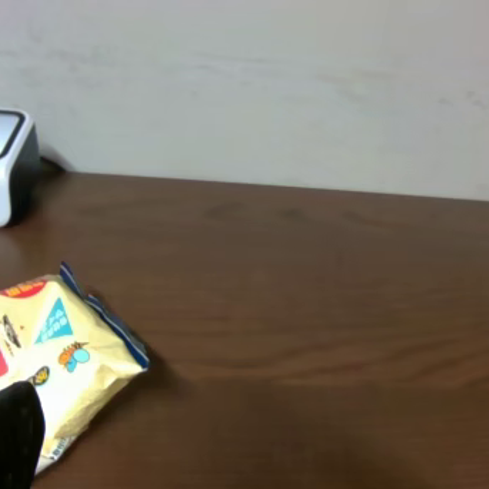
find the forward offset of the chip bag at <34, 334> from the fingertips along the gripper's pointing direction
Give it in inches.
5.9 in forward.
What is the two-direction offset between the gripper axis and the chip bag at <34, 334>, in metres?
It's 0.135 m to the left and 0.082 m down.
